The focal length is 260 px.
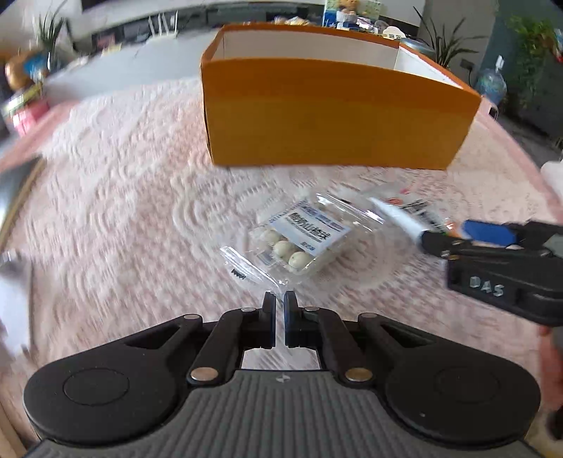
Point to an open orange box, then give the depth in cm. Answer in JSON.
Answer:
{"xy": [334, 116], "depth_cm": 21.8}

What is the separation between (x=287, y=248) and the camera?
18.6cm

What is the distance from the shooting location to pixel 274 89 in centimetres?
19.1

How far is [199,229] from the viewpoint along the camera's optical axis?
213mm

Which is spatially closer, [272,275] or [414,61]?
[272,275]

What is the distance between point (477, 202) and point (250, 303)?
0.30 meters

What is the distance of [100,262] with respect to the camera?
0.19 metres

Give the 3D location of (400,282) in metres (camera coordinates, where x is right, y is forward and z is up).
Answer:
(0.095, 0.196, -0.037)

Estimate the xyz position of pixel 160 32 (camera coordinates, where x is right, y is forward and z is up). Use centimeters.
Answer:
(-78.3, 116.5, 130.3)

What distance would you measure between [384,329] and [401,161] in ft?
0.79

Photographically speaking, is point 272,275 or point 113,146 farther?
point 113,146

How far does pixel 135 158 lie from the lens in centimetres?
26.6

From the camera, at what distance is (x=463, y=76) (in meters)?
1.58

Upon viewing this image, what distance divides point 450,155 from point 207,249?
0.972 feet

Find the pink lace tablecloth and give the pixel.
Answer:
(123, 211)

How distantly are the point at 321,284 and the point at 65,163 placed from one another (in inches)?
14.42

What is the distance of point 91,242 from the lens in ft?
0.64

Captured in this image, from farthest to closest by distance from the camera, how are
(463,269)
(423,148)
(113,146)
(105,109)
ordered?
(105,109), (113,146), (423,148), (463,269)

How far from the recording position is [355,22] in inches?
47.95
